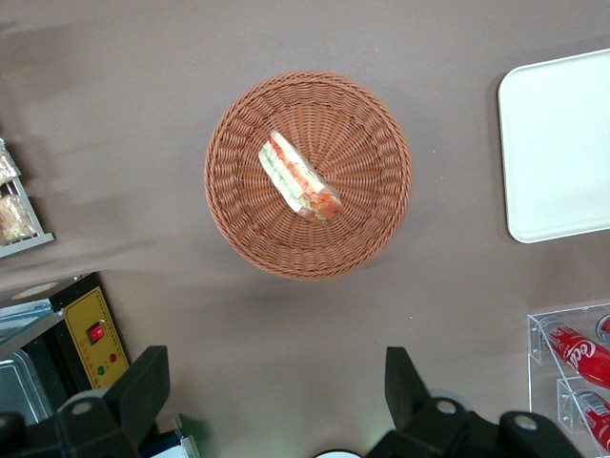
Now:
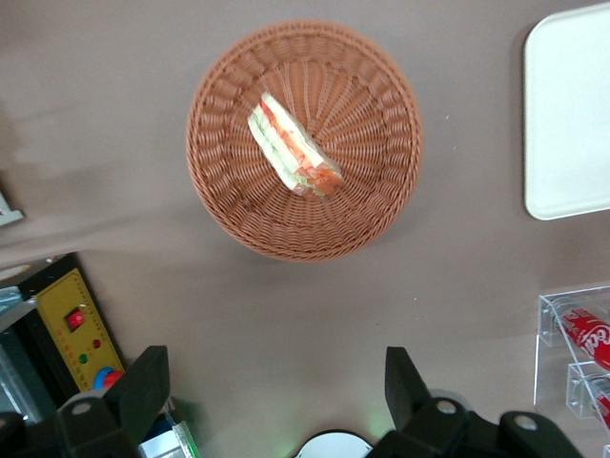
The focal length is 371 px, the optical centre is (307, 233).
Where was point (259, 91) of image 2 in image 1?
[269, 129]
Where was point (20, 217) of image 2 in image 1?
[51, 239]
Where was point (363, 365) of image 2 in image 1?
[363, 383]
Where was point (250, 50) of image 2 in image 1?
[261, 94]
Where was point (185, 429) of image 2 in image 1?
[192, 444]
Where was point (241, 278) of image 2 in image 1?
[249, 296]
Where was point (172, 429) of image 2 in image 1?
[181, 444]
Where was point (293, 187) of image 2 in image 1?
[297, 210]
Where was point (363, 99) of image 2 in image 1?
[359, 136]
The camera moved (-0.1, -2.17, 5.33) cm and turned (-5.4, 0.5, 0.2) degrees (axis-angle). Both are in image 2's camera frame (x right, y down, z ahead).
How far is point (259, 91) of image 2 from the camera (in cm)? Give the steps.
In image 1: (269, 129)
Lens distortion: small
Without the rotation = (269, 129) rotated by (5.4, -0.5, -0.2) degrees = (264, 90)
Parallax in x = 264 - 259 = 5 px, too small to triangulate
Estimated depth ≈ 48.0 cm
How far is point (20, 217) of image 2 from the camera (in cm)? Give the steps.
In image 1: (51, 239)
Lens distortion: small
Without the rotation = (51, 239) rotated by (5.4, -0.5, -0.2) degrees = (45, 205)
Parallax in x = 45 - 20 = 25 px
Pixels from centre = 45 - 307 = -262 px
Depth = (focal length × move right - pixels from centre × move ahead) / parallax = (371 × (-0.1) - (-262) × 5.33) / 25 = (-37.1 - (-1396.46)) / 25 = 1359.36 / 25 = 54.4 cm
